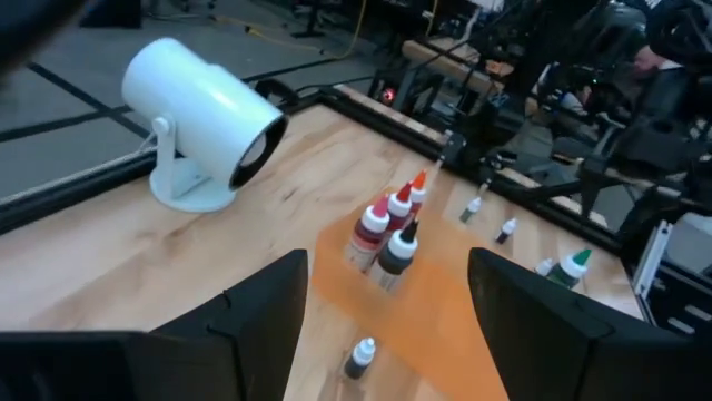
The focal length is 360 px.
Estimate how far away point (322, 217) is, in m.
0.51
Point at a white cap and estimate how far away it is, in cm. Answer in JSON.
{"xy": [364, 350], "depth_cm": 31.8}
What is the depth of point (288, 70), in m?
3.46
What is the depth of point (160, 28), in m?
3.31
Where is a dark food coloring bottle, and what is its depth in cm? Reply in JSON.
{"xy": [394, 260], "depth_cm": 36.8}
